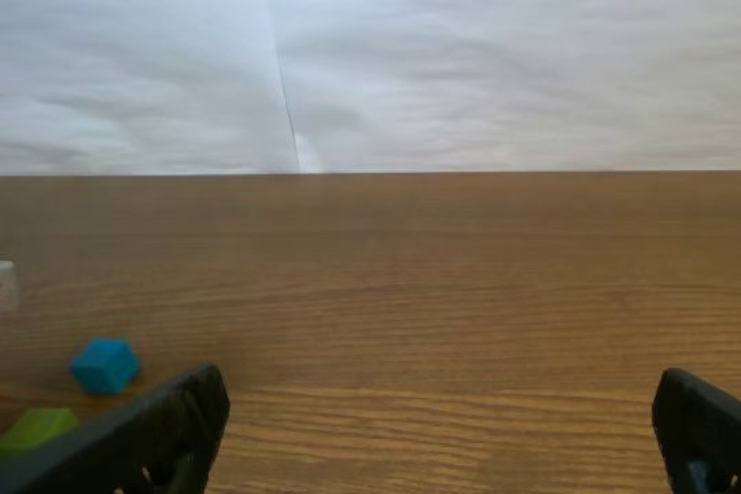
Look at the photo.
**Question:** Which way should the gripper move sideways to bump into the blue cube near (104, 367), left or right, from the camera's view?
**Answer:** Left.

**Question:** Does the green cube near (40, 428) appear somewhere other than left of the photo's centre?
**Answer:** No.

